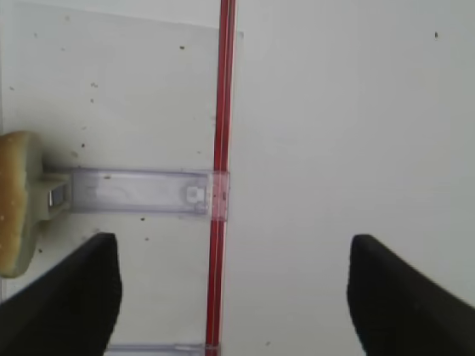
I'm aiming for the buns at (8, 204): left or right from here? left
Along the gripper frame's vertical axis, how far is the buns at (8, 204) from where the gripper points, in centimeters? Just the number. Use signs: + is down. 3.3
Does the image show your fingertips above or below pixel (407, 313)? above
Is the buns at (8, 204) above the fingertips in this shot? yes
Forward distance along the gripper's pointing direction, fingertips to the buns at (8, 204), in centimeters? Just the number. 9.9
